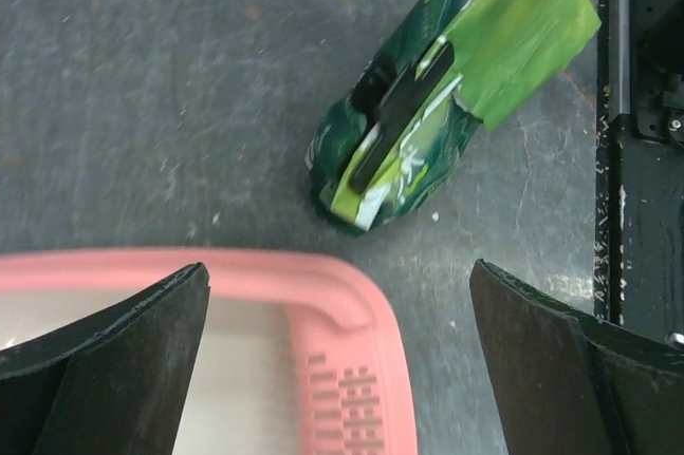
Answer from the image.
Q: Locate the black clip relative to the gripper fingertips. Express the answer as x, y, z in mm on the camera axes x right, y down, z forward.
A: (36, -86, 101)
